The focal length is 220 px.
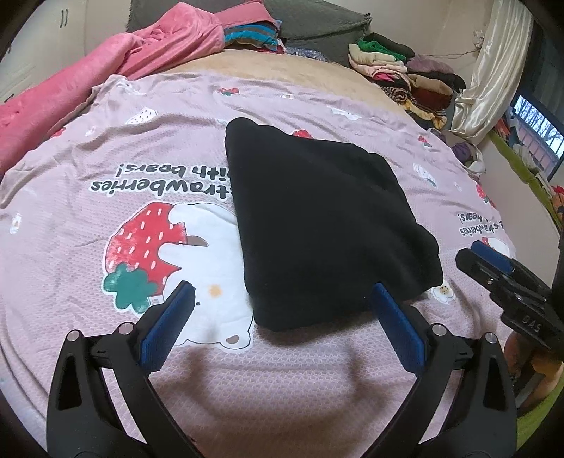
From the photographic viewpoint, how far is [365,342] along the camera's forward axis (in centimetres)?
15.6

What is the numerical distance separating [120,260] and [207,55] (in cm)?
119.4

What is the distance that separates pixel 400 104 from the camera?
1.258 meters

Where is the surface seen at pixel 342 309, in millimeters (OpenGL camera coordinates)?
(41, -57, -134)

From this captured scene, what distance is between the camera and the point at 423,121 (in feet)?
4.358

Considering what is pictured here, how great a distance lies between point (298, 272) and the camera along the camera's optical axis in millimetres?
136

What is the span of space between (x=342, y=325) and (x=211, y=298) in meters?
0.112

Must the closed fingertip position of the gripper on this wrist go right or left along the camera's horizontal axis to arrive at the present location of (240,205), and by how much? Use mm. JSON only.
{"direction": "left", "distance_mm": 35}

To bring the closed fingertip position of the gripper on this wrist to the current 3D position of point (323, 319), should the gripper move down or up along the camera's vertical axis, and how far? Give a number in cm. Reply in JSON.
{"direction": "down", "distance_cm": 2.7}

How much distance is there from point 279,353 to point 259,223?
9.9 cm

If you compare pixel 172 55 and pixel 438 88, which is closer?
pixel 172 55

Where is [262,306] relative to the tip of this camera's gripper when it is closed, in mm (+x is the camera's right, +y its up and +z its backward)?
(-12, -18, -2)

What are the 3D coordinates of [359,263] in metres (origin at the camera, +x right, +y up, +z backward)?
(0.055, -0.028, -0.145)

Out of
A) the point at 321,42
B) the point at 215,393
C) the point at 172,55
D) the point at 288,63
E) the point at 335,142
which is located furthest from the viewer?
the point at 321,42

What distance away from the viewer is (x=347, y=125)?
17.24 inches

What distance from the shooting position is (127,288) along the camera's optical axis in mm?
149

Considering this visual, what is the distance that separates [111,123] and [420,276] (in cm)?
52.1

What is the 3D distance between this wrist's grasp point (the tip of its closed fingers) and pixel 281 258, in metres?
0.016

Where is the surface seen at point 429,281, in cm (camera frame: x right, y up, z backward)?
(15.0, -5.8, -17.7)

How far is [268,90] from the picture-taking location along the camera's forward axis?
0.489 metres

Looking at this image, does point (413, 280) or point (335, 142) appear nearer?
point (413, 280)

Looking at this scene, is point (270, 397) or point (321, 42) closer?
point (270, 397)

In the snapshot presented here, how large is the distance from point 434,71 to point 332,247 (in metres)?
2.034

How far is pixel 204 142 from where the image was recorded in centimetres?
28.2

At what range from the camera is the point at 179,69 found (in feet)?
2.064

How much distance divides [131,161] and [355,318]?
0.323 meters

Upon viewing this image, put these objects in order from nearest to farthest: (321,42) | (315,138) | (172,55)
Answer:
(315,138), (172,55), (321,42)
